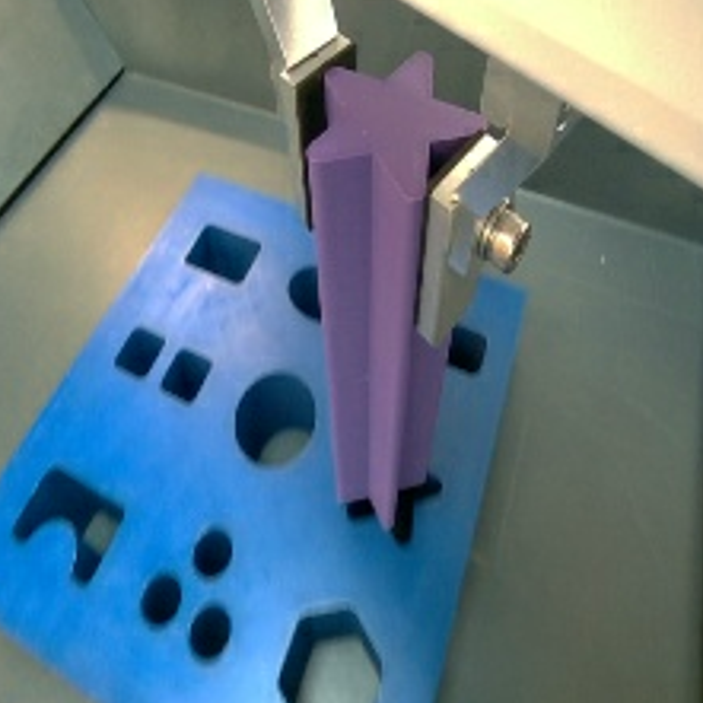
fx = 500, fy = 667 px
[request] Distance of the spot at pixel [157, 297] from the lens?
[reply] 30 cm
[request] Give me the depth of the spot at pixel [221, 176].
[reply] 42 cm
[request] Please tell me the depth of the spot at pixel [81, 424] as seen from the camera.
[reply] 27 cm
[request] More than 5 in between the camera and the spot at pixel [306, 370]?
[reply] yes
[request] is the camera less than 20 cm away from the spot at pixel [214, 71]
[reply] no
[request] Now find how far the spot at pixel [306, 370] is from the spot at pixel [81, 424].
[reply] 12 cm
